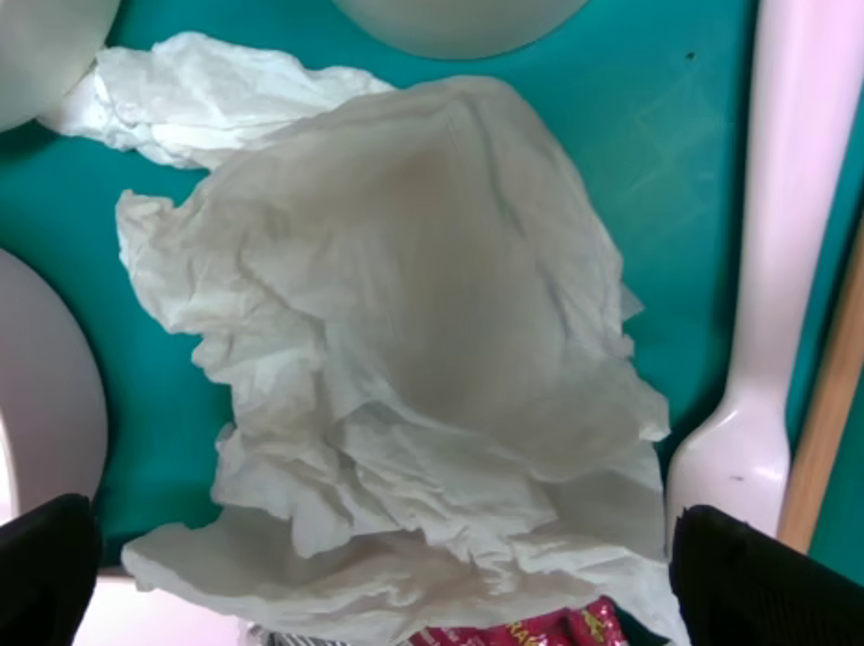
Looking down the gripper's axis, how far ahead of the tips is the teal tray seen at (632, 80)? Report lengths in inches. Format: JSON Answer: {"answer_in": 2.6}
Compute the lateral displacement of the teal tray from the center of the fingertips. Report lengths in inches. Format: JSON Use signs: + is right. Answer: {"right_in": 2.1}
Looking at the wrist camera feed, what's the up/down separation between the teal tray and the gripper's pointing line? Report lengths in inches. Format: JSON Use signs: + is up. Answer: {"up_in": 2.4}
